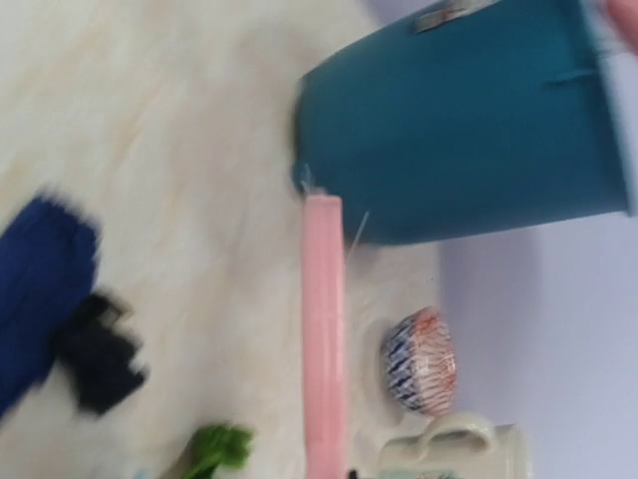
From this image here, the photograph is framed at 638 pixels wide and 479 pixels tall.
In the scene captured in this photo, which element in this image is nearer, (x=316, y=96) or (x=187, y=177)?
(x=187, y=177)

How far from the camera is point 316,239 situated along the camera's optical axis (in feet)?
0.40

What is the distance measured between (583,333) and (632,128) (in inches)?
12.77

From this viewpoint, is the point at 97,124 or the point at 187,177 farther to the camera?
the point at 187,177

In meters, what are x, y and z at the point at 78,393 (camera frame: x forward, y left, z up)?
(0.252, 0.126, -0.082)

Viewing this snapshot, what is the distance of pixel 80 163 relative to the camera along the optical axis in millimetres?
282

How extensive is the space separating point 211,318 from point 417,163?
19.6 centimetres

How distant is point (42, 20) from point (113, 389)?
0.721 ft

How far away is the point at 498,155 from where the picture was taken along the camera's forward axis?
1.173 feet

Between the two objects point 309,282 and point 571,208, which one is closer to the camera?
point 309,282

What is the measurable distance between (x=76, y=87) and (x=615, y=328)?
64.1cm

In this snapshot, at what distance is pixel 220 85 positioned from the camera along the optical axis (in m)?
0.40

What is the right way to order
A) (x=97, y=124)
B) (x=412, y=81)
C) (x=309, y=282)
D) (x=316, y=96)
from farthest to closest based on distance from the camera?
1. (x=316, y=96)
2. (x=412, y=81)
3. (x=97, y=124)
4. (x=309, y=282)

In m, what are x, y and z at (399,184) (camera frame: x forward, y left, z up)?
(0.410, -0.069, 0.045)

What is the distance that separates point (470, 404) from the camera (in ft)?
2.15

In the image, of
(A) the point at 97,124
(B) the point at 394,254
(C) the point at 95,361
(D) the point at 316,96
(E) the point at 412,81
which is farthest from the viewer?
(B) the point at 394,254

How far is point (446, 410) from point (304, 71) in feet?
1.29

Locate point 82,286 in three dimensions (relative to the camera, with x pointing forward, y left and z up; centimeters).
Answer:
(26.4, 12.7, -2.6)

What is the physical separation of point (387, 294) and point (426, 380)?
10.7 centimetres

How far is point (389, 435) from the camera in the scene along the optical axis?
20.64 inches

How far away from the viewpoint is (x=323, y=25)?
57.6 centimetres

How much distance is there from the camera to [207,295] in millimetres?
351

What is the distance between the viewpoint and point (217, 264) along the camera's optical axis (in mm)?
365
